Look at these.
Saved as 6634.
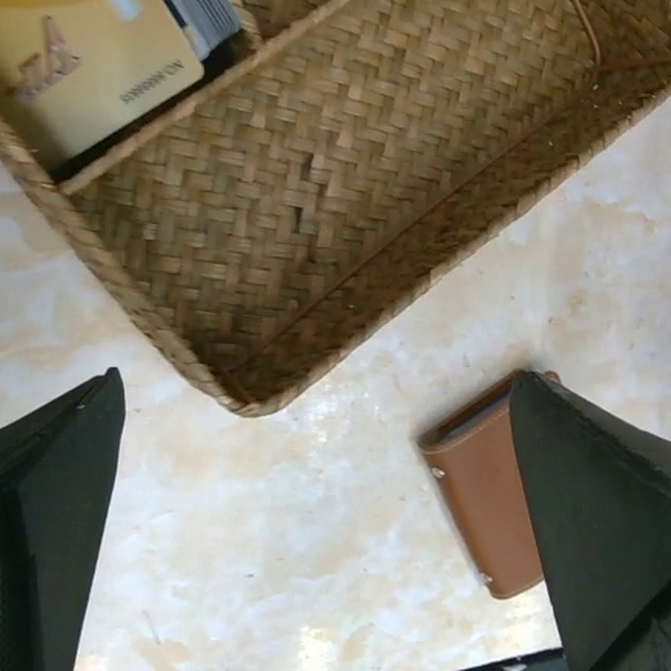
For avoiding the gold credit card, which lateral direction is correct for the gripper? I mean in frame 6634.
Right

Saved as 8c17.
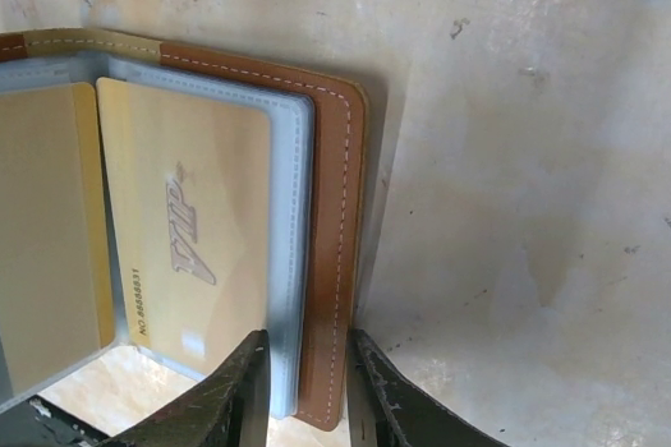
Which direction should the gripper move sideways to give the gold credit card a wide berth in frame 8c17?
Right

